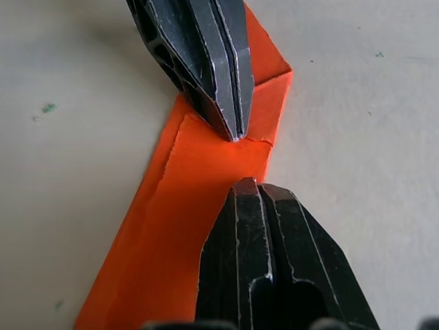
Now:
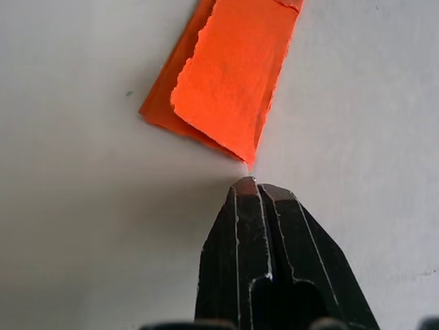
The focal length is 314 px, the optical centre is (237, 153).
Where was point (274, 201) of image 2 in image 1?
on the gripper
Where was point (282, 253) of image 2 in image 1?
on the gripper
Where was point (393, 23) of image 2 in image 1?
[386, 131]
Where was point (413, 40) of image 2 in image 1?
[415, 147]
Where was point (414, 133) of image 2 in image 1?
[433, 281]
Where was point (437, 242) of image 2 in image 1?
out of view
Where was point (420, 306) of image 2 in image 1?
out of view
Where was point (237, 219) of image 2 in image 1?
on the gripper
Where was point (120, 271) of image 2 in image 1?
out of view
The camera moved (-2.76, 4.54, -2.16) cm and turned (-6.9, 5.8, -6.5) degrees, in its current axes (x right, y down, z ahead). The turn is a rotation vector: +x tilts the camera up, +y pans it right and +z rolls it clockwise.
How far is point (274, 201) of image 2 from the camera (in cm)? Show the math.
In image 1: it moves with the camera, so can't triangulate
Depth by eye ≈ 8.3 cm
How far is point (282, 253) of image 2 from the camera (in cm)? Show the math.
In image 1: it moves with the camera, so can't triangulate
Depth by eye ≈ 6.4 cm
